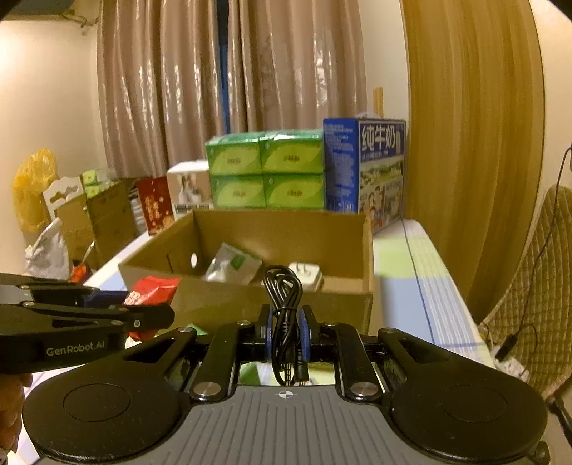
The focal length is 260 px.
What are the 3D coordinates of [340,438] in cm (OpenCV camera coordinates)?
(1.1, 3.8, 4.2)

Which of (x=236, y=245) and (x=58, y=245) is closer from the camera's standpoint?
(x=236, y=245)

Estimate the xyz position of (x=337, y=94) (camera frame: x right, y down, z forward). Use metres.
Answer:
(0.276, -0.793, 1.201)

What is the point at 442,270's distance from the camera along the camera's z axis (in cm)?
50.5

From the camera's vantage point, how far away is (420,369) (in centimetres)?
6.0

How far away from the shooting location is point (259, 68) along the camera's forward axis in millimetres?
1305

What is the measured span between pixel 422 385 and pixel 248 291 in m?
0.25

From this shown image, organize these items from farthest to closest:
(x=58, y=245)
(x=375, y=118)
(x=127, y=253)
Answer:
(x=58, y=245), (x=127, y=253), (x=375, y=118)

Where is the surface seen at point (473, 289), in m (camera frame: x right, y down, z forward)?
(0.711, 0.157, 0.814)

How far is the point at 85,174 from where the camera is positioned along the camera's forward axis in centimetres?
127.6

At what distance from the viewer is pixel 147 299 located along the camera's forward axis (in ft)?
0.57

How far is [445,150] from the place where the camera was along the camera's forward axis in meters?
0.62

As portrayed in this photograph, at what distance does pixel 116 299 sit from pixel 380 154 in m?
0.61

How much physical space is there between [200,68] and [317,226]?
4.852ft

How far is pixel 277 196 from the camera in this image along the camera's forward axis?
2.069 feet

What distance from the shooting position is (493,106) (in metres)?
0.49

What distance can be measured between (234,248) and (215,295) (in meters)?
0.23

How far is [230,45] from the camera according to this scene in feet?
4.02

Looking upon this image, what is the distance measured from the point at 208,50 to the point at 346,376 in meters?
1.83

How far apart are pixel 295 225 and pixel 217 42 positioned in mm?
1485

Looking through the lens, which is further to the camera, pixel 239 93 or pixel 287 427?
pixel 239 93

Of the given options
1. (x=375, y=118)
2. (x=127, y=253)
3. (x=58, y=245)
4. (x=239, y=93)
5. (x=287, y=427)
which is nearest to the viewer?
(x=287, y=427)

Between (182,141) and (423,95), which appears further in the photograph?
(182,141)
